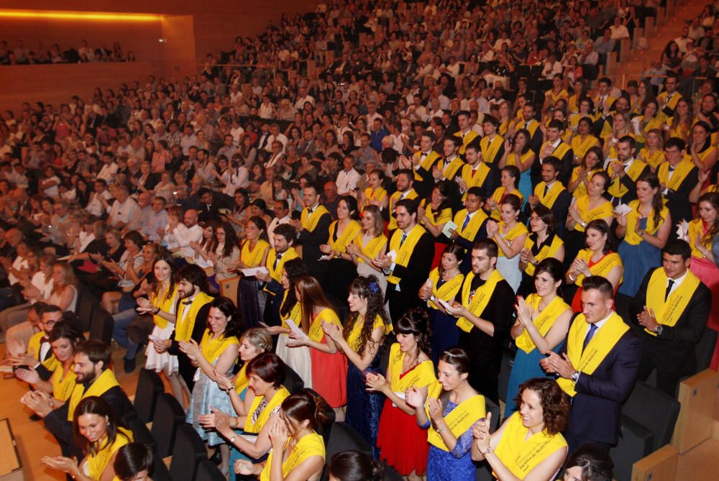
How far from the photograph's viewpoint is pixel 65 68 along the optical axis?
58.6ft

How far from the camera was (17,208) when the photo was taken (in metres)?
9.84

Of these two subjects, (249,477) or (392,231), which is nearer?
(249,477)

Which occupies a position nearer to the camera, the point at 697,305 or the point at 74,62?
the point at 697,305

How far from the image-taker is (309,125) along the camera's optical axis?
36.0ft

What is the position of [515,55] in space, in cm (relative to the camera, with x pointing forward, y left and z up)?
(1261, -318, 376)

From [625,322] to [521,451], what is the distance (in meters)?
2.37

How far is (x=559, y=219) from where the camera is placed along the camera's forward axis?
650 cm

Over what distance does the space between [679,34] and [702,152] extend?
7.02m

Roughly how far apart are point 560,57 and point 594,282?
376 inches

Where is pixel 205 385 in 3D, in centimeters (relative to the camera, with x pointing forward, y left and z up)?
(443, 110, -103)

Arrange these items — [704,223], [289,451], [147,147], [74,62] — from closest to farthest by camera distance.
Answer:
[289,451] → [704,223] → [147,147] → [74,62]

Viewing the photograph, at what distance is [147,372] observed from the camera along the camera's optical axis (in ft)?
16.3

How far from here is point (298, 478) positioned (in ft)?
10.5

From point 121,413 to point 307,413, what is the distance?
1.73 m

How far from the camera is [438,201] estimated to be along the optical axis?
6.24 meters

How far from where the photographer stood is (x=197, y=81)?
667 inches

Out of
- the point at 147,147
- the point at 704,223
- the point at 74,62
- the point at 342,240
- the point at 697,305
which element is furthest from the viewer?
the point at 74,62

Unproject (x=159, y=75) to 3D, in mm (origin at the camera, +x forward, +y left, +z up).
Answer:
(20688, 6681, 5493)

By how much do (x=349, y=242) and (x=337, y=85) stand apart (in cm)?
860

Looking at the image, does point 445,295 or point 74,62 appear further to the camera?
point 74,62

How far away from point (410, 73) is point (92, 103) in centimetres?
926

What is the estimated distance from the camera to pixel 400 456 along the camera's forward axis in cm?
401
